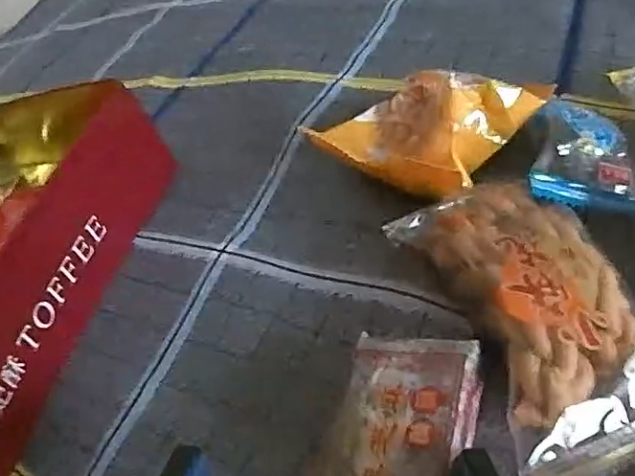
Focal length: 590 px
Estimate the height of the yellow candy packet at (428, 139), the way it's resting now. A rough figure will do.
34 mm

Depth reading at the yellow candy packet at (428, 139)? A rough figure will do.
179 mm

